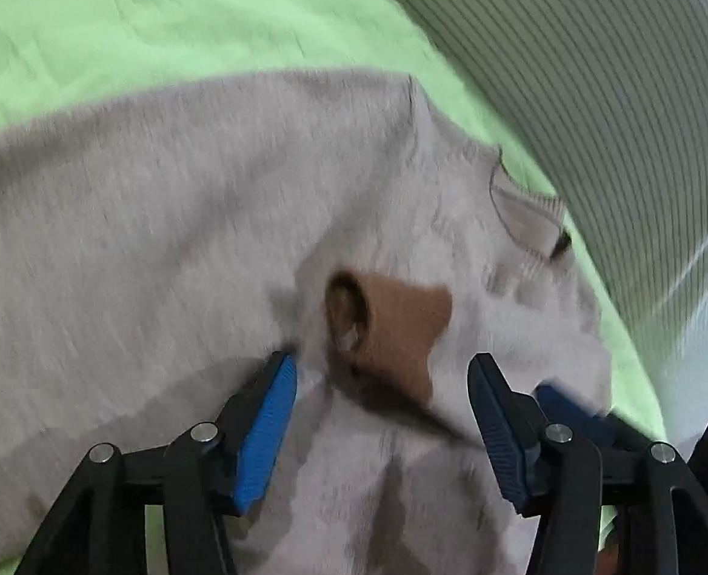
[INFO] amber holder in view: No
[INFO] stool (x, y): Not in this picture
[INFO] the point at (x=399, y=434) range from camera: 7.2 in
[INFO] beige knit sweater position in the image: (x=134, y=243)
